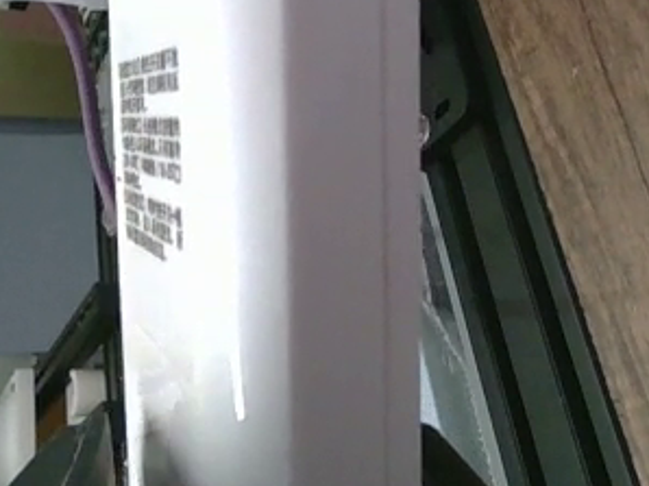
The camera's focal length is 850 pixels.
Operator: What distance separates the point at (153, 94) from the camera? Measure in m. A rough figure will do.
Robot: 0.09 meters.
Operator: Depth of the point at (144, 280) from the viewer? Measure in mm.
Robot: 97 millimeters.
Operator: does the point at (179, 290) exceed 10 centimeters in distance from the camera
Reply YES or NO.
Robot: NO.
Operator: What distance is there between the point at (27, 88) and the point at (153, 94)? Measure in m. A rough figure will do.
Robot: 3.14 meters.
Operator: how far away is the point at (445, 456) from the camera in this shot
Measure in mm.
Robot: 83 millimeters.
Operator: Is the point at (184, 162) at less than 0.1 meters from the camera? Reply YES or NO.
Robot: YES.
